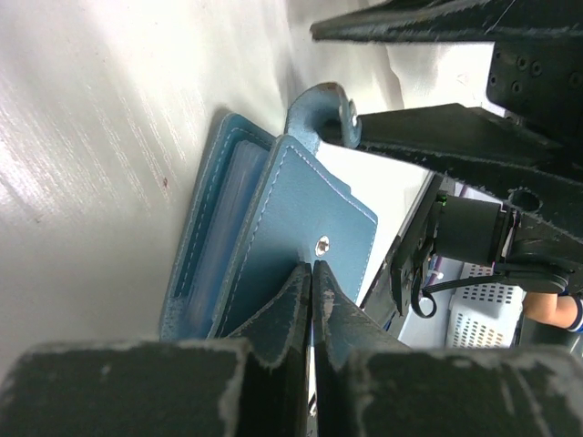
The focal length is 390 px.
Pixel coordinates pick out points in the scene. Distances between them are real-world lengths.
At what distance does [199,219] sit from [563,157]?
116mm

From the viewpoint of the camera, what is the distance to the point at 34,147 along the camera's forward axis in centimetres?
8.1

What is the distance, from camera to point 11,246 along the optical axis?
80mm

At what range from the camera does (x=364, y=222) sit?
177mm

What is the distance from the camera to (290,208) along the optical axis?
0.417 ft

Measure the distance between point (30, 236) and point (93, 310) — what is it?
0.082 feet

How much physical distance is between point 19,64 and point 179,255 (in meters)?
0.060

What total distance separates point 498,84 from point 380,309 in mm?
206

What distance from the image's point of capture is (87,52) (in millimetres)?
86

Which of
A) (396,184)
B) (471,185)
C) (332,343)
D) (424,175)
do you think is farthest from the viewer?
(424,175)

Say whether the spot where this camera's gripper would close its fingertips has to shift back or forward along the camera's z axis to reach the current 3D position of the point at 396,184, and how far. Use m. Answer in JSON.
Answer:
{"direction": "forward", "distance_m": 0.145}

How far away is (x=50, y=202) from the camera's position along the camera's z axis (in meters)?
0.085

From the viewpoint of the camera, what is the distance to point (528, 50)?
13.9 centimetres

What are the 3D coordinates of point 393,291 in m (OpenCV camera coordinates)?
(0.089, 0.064, 0.339)

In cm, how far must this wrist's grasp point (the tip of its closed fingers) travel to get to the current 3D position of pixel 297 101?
6.4

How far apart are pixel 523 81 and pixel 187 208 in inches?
5.20

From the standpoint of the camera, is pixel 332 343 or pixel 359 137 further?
pixel 359 137

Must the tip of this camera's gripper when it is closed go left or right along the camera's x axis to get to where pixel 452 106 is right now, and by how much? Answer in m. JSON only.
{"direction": "right", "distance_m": 0.059}

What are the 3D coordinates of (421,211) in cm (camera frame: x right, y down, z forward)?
(12.1, -0.6, 36.0)

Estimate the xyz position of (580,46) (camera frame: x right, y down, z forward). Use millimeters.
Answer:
(92, -55, 119)

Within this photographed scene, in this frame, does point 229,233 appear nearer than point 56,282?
No

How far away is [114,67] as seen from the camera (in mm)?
91

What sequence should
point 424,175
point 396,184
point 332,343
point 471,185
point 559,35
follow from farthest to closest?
point 424,175 → point 396,184 → point 471,185 → point 559,35 → point 332,343

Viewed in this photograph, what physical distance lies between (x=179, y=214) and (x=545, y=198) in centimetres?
11.4

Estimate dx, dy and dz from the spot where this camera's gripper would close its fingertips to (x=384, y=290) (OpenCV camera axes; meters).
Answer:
(0.069, 0.040, 0.169)

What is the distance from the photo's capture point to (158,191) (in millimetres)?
108

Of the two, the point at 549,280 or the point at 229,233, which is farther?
the point at 549,280
